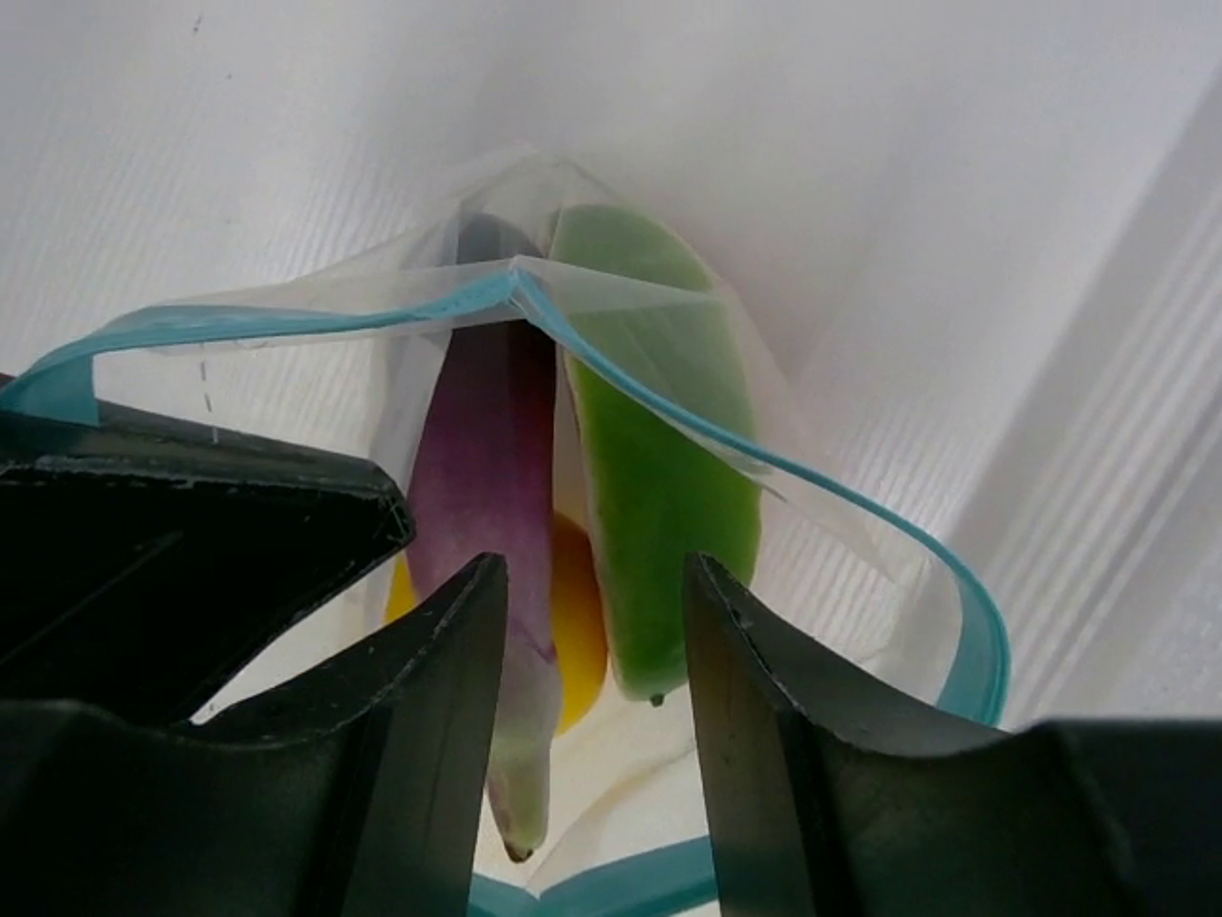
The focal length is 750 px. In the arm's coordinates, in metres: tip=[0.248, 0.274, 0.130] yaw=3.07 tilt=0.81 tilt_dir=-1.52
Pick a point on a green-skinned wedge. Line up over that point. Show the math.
Green-skinned wedge: at (650, 480)
Where the gripper would land: (611, 537)
Error right in the picture: about 0.009 m
Error up in the picture: about 0.014 m
Picture right, in the arm's axes = (cos(yaw), sin(yaw)) = (cos(3.07), sin(3.07)) = (-0.997, 0.072)
Picture up, in the arm's axes = (-sin(yaw), cos(yaw)) = (-0.072, -0.997)
Move = error right * picture right + error up * picture up = 0.009 * (-0.997, 0.072) + 0.014 * (-0.072, -0.997) = (-0.010, -0.013) m
New position = tip + move = (0.248, 0.274) + (-0.010, -0.013) = (0.238, 0.261) m
Length of the move = sqrt((-0.010)^2 + (-0.013)^2) = 0.016 m
Lined up before moving (within 0.02 m)? 0.016 < 0.02, so yes
